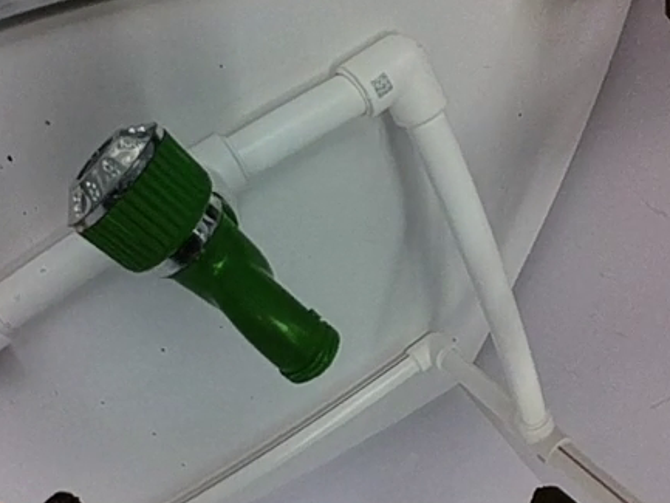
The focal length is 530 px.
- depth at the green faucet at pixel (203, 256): 5.8 inches
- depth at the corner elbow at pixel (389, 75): 10.6 inches
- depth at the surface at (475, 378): 21.6 inches
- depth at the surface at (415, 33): 11.8 inches
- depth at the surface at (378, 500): 30.7 inches
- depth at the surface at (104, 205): 5.0 inches
